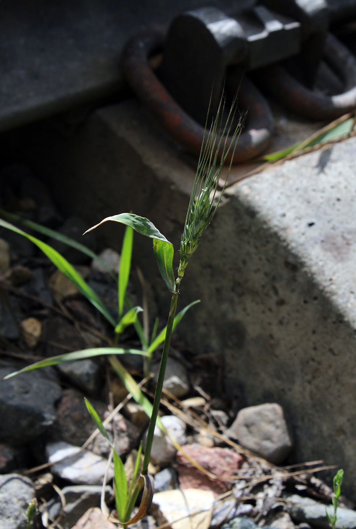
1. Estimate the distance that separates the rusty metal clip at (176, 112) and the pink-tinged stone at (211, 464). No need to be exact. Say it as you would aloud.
Twenty-seven centimetres.
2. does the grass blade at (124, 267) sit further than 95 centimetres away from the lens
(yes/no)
No.
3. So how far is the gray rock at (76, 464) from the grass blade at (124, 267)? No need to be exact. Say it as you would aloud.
Fourteen centimetres.
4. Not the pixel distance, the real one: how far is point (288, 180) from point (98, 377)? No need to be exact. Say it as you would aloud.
Twenty-one centimetres.
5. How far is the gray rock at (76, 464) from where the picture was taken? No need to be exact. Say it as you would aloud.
Forty-five centimetres.
